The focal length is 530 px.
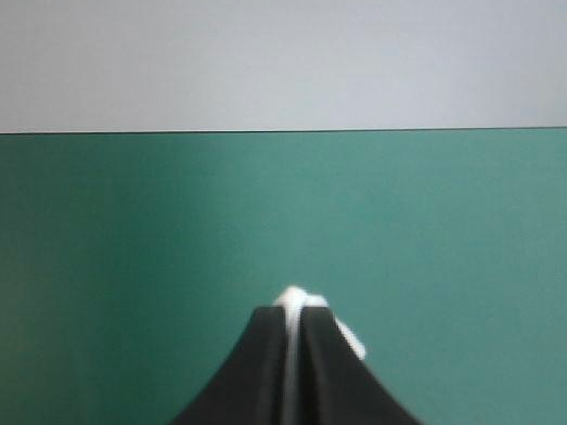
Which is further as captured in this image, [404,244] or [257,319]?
[404,244]

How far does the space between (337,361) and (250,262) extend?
0.319m

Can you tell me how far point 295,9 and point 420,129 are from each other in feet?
0.584

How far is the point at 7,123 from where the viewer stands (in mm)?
479

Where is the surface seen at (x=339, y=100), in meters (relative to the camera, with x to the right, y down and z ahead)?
(0.056, -0.112, 0.533)

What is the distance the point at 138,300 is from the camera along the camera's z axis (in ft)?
1.254

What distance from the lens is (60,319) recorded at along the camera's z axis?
37.0 centimetres

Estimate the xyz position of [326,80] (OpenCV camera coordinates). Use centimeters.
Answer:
(4.4, -13.4, 54.1)

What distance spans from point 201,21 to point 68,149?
187mm

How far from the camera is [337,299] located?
1.294 ft

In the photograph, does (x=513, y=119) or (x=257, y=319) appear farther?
(x=513, y=119)

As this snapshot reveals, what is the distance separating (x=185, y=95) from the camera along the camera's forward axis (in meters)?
0.516

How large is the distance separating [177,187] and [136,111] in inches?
4.25

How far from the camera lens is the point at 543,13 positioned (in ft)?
1.887

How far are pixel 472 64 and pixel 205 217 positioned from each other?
13.20 inches

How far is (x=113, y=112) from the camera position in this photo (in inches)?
19.77

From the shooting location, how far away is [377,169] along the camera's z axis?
475 millimetres

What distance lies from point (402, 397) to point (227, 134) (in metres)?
0.265

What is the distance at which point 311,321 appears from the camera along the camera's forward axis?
106 millimetres

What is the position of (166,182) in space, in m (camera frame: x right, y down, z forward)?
(-0.097, -0.025, 0.448)
